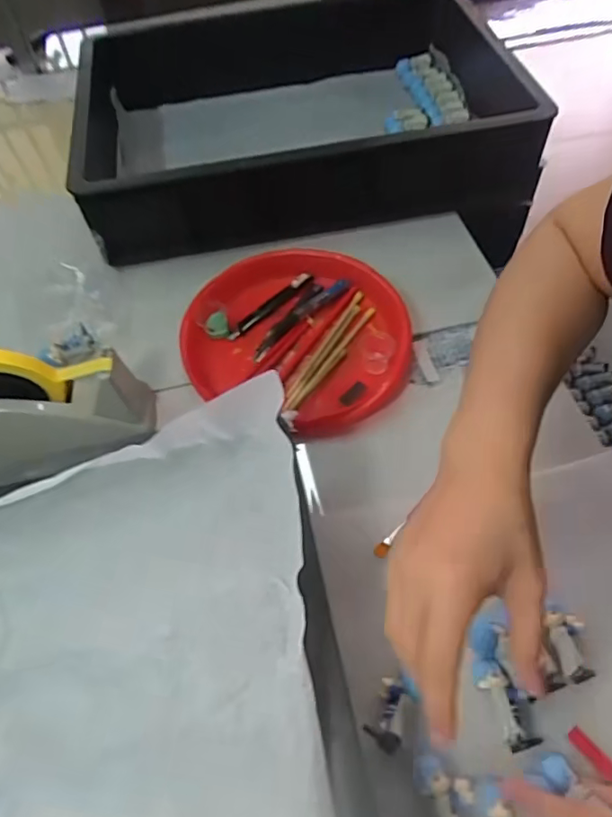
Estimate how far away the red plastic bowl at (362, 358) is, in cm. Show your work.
Endpoints: (179, 344), (412, 344)
Actual size ≈ 26.6 cm
Apparent size = 412 - 179 = 233 px
Focal length ≈ 540 px
Distance = focal length × actual size / apparent size = 540 × 26.6 / 233 = 61.6 cm
